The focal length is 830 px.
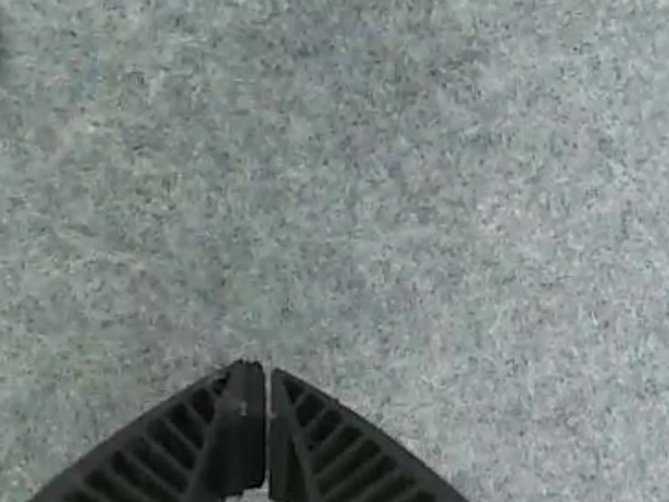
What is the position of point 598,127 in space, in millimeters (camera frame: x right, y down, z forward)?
(86, -40, 272)

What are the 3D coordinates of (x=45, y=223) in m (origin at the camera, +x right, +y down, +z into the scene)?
(-0.082, -0.008, 0.233)

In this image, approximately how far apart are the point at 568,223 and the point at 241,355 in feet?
0.372

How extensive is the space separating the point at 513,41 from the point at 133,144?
124 mm

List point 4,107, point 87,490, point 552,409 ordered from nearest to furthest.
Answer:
point 87,490, point 4,107, point 552,409

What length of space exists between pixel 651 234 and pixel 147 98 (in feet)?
0.549

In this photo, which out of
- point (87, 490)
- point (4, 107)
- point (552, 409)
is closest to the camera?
point (87, 490)

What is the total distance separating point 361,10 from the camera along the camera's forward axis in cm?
25.4

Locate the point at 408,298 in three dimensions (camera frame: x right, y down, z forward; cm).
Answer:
(2.3, 1.5, 25.7)

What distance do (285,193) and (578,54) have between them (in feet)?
0.350

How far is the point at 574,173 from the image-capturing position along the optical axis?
0.886 ft

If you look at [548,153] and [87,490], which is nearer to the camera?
[87,490]

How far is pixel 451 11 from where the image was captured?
261 mm

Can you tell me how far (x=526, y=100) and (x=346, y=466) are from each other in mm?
183

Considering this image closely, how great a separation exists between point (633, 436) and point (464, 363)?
2.52 inches

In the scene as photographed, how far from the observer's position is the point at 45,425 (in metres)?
0.232

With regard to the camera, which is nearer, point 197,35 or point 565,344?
point 197,35

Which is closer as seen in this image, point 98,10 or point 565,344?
point 98,10

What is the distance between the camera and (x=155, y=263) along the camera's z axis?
23.9cm

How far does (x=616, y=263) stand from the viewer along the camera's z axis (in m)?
0.273

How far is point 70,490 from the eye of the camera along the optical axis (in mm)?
100

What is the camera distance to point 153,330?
9.42 inches

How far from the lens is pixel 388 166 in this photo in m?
0.256
